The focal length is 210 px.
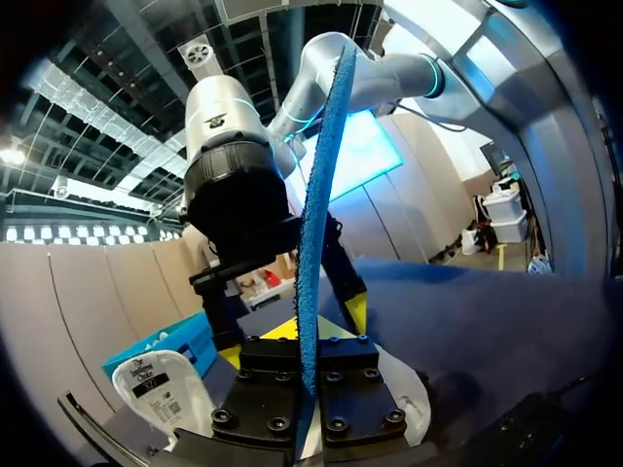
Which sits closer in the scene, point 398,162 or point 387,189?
point 398,162

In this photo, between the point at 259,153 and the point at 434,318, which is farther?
the point at 434,318

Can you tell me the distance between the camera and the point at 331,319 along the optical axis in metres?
0.459

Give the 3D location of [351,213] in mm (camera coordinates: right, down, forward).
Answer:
(447, -262, 2144)

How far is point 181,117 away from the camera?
14.006 ft

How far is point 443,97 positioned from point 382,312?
536 millimetres

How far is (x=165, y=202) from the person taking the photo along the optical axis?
609.8 centimetres

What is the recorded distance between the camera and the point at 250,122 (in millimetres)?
178

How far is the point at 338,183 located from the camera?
186.6cm

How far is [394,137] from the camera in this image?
2.135 meters

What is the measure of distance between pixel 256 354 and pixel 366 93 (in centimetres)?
40.1

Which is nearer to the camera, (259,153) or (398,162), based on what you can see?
(259,153)

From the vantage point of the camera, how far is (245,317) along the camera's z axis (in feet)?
2.898

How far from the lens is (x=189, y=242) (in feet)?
8.090

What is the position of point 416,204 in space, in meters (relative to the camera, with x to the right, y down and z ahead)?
(1.241, -0.391, 2.155)

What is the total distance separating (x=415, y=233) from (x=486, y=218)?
1052 mm

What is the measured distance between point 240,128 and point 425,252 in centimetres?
247.1
